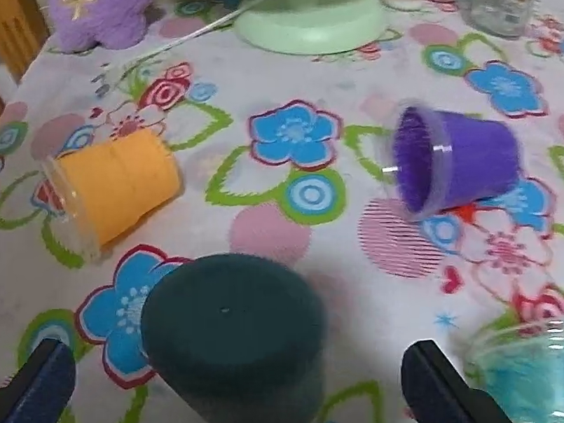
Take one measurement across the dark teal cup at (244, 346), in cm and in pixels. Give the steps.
Real size ≈ 6.0 cm
Endpoints: (141, 343), (323, 350)
Size in pixels = √((323 − 141)² + (350 − 343)²) = 182 px
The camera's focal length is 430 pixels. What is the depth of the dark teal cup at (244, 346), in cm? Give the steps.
Distance = focal length × real size ÷ size in pixels = 430 × 6.0 ÷ 182 = 14.2 cm
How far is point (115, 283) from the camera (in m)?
0.281
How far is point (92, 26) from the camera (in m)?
0.443
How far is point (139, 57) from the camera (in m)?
0.441
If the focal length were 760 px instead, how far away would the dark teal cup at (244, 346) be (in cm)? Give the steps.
Distance = focal length × real size ÷ size in pixels = 760 × 6.0 ÷ 182 = 25.1 cm
